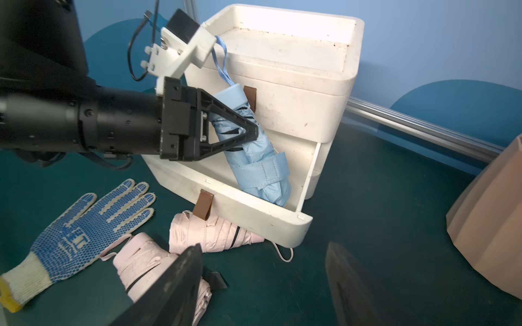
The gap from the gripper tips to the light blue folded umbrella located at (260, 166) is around 172mm.
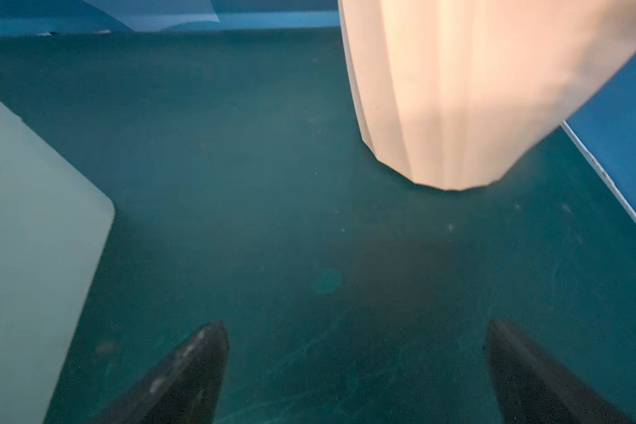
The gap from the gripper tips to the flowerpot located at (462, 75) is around 119mm.
